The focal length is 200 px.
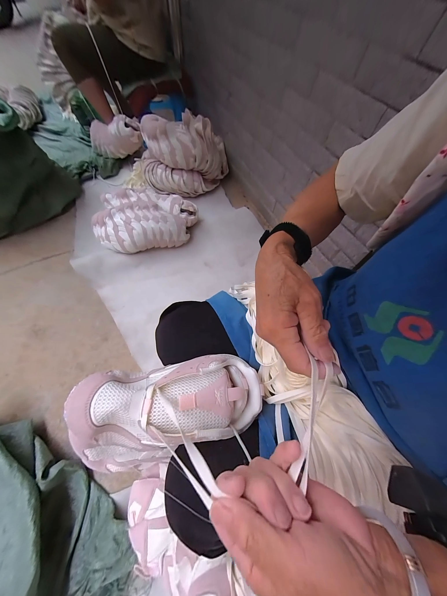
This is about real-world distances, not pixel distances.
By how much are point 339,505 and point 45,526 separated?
2.451ft

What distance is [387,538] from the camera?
0.455 feet

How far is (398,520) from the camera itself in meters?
0.209

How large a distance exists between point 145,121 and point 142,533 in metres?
1.412

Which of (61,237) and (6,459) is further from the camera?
(61,237)

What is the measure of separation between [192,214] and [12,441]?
3.146 feet

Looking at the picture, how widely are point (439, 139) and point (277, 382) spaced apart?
12.47 inches

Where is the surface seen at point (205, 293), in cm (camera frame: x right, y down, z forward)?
(-7.5, -1.7, 83.1)

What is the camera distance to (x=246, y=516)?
13.2cm

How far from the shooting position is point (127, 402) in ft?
0.769

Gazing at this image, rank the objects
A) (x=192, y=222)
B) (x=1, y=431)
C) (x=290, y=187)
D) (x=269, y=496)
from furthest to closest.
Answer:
1. (x=192, y=222)
2. (x=290, y=187)
3. (x=1, y=431)
4. (x=269, y=496)

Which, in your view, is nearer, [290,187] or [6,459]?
[6,459]

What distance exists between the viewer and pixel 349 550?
12.1 centimetres

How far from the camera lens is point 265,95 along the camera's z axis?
2.277 ft

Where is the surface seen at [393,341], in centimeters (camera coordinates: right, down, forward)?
(18.1, 4.6, 21.4)

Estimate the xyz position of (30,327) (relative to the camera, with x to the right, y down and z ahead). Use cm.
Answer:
(-73.6, 11.1, 76.8)

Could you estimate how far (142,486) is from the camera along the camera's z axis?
1.351ft

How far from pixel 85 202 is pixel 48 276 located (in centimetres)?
54.1

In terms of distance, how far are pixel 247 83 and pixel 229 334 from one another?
0.996 meters

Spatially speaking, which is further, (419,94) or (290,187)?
(290,187)

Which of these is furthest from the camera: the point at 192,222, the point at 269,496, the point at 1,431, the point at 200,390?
the point at 192,222

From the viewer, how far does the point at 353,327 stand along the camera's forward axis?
26.0 cm

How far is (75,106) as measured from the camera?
4.032 ft
